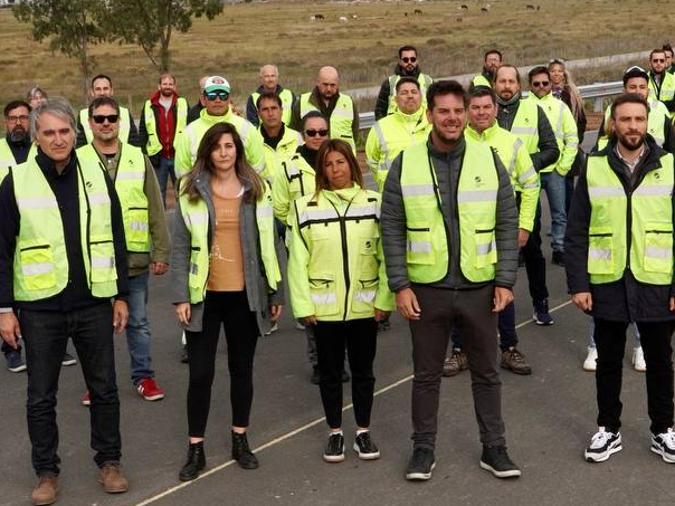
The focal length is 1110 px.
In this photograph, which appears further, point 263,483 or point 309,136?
point 309,136

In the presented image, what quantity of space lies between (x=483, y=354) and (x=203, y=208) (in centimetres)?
174

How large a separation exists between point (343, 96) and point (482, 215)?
4.62m

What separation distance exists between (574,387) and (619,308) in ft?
5.33

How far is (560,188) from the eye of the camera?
10854mm

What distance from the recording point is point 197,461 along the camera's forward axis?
6.36 meters

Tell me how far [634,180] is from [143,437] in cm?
343

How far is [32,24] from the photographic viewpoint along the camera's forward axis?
3572cm

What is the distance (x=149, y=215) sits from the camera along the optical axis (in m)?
7.28

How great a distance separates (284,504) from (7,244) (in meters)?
2.02

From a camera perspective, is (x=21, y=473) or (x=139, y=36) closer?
(x=21, y=473)

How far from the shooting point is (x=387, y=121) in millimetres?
8348

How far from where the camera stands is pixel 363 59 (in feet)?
182

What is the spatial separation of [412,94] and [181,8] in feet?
99.7

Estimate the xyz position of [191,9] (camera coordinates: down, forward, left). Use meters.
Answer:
(-8.23, 37.82, 4.89)

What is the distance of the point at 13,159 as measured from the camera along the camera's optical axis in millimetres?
8661

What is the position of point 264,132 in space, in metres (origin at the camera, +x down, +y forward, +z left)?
(-0.96, 8.84, 0.57)

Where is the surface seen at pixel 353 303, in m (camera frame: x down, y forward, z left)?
(0.28, 6.18, -0.09)

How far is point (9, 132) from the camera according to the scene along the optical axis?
28.5 feet

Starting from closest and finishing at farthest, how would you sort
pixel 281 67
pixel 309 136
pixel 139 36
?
pixel 309 136, pixel 139 36, pixel 281 67

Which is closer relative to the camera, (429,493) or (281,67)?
(429,493)

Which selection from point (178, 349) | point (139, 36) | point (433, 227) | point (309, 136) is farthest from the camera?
point (139, 36)

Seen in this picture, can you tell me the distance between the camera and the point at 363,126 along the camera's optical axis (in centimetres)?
2240
